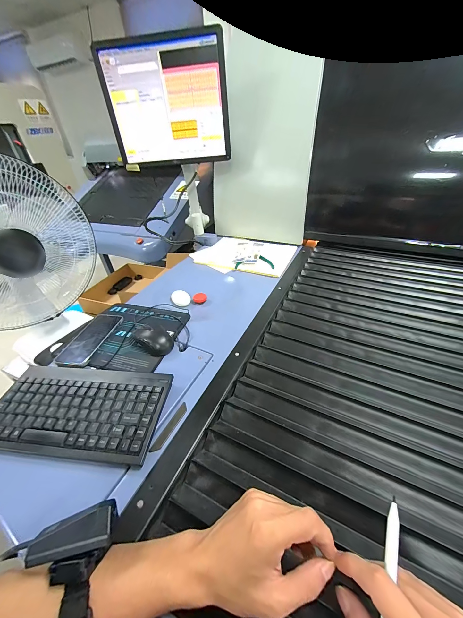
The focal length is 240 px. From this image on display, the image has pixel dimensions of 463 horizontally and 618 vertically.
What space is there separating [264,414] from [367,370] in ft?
0.75

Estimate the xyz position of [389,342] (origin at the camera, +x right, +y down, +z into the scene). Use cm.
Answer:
(34.1, 7.2, 52.0)

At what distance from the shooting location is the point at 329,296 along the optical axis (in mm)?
662

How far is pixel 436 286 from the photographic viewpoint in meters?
0.68

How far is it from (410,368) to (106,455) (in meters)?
0.55

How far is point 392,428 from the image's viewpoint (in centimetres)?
38.5

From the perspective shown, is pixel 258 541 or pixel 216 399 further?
pixel 216 399

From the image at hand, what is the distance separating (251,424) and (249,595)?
0.658 feet

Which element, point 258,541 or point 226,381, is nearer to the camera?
point 258,541

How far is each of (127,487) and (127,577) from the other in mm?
120

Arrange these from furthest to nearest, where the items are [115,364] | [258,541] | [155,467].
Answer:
[115,364], [155,467], [258,541]

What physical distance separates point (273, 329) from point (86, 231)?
2.507ft

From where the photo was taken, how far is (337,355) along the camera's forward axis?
495 millimetres

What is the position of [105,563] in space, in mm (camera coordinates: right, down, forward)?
(-121, 242, 230)

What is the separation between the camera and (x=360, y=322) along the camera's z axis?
0.57 meters

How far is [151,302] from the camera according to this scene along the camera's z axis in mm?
722

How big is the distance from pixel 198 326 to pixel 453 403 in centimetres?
50.9

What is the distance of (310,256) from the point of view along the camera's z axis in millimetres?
873

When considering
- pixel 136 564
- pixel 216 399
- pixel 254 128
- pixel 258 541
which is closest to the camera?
pixel 258 541

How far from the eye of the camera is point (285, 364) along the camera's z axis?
495 mm

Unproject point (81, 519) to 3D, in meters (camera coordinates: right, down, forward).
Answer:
(-0.142, 0.199, 0.228)

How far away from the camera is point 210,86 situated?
2.341 feet

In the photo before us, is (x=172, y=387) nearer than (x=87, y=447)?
No
